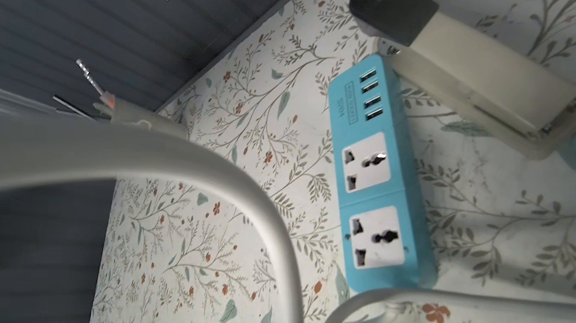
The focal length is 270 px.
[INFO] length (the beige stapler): 150 mm
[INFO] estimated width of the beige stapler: 46 mm
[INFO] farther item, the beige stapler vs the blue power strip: the blue power strip
